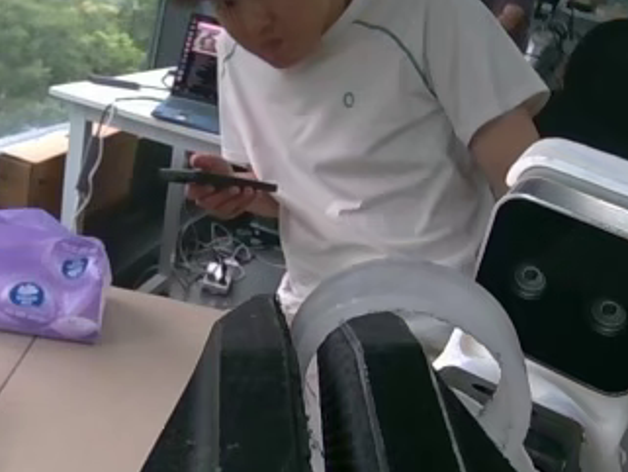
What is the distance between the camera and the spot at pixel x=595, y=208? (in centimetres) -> 15.8 centimetres
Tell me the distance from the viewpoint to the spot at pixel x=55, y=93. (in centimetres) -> 129.3 centimetres
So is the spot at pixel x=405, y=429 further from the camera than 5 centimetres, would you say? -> yes
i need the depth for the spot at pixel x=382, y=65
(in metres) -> 0.944 metres
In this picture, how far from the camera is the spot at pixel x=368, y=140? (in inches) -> 37.6 inches
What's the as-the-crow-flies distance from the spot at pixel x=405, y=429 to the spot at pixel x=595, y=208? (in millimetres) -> 103 millimetres
